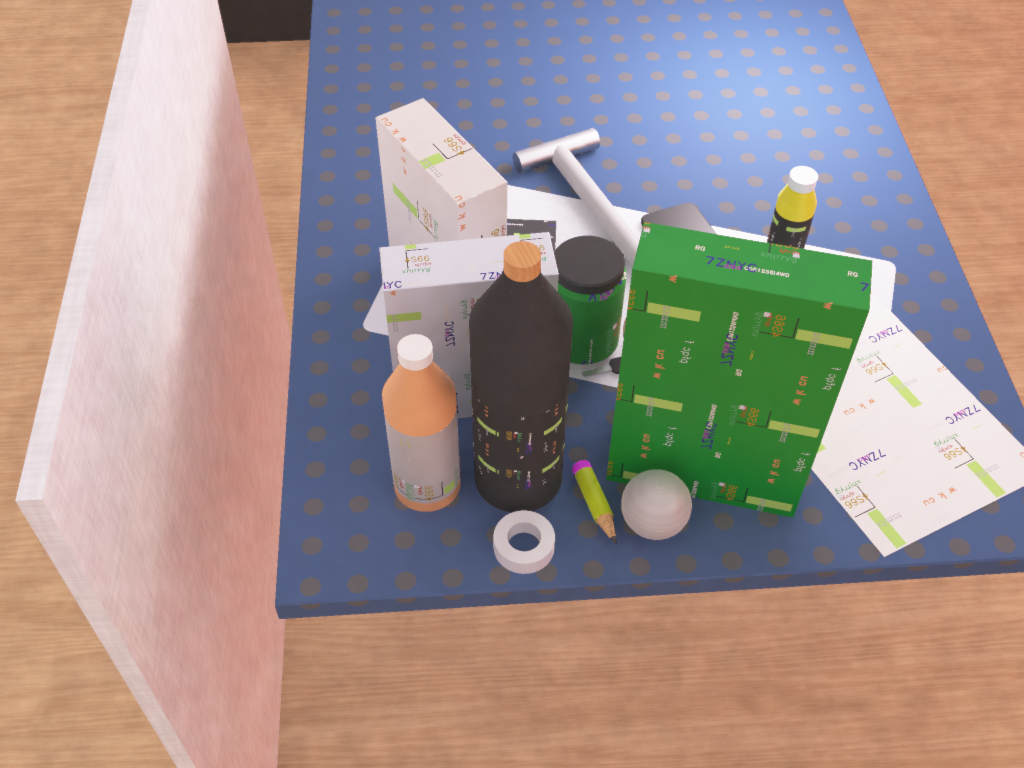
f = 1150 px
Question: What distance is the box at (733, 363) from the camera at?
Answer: ~97.0 cm.

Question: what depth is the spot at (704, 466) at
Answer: ~109.1 cm.

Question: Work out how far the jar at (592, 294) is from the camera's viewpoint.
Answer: ~115.3 cm.

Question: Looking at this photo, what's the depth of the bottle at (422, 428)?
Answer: ~101.7 cm.

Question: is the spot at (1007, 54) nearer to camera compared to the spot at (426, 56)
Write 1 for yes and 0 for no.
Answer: 0

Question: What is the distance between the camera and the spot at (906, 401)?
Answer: ~121.2 cm.

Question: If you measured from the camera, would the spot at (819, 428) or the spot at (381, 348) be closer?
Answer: The spot at (819, 428).

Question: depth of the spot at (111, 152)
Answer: ~113.7 cm.

